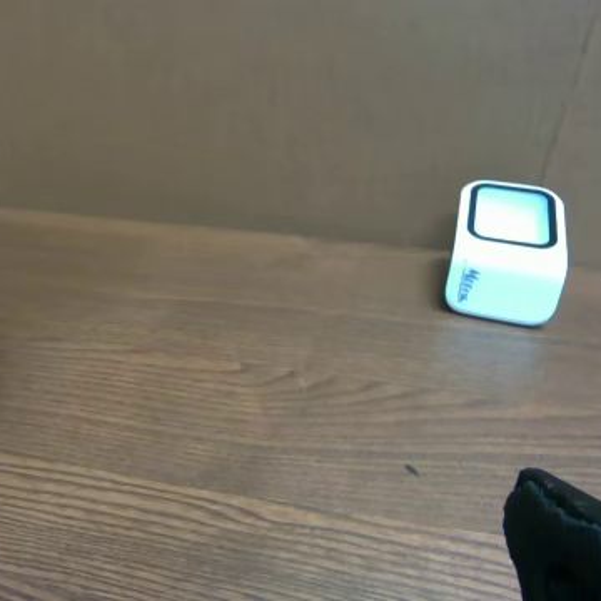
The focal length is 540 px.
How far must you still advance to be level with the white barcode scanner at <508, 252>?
Approx. 346 millimeters.
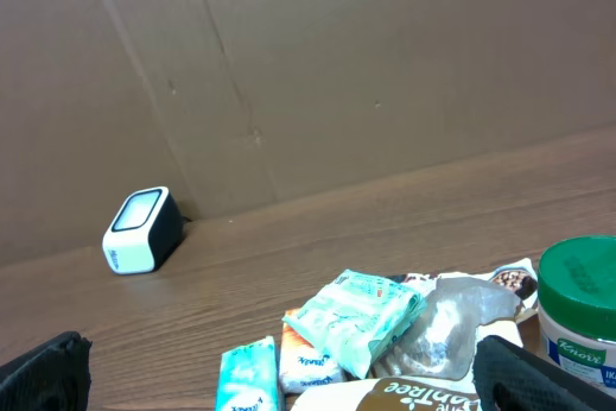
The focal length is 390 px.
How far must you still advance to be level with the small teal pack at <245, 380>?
Approx. 146 millimeters.
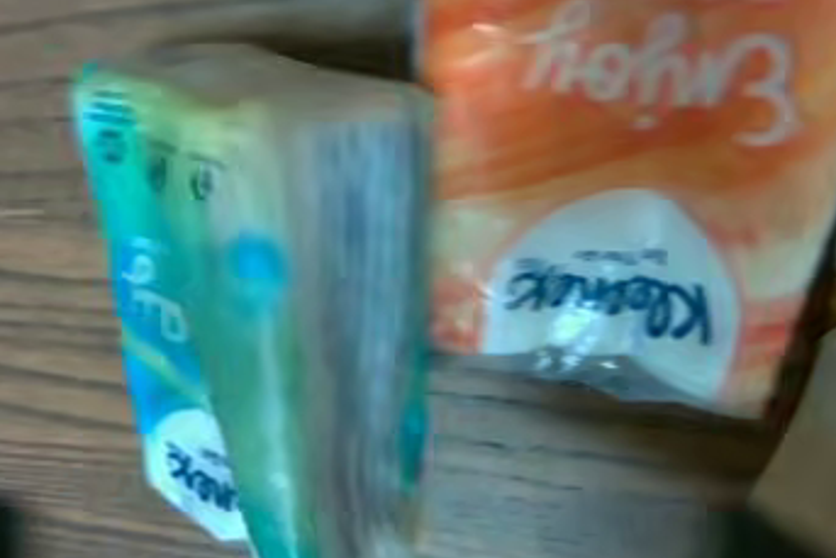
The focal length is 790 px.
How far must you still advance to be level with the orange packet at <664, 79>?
Approx. 18 millimeters.
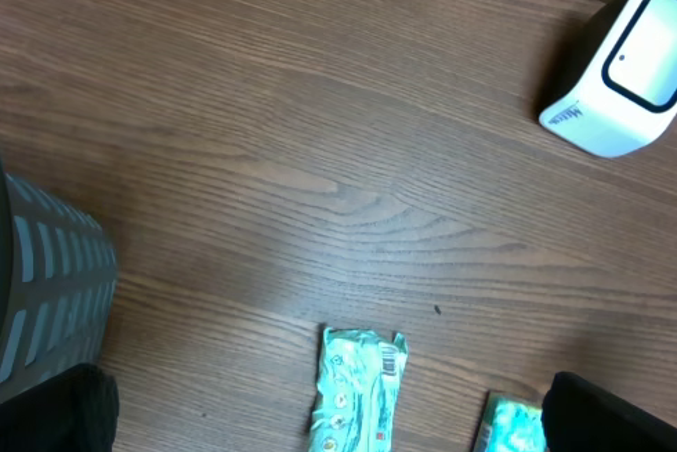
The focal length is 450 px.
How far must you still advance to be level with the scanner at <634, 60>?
Approx. 315 millimeters.
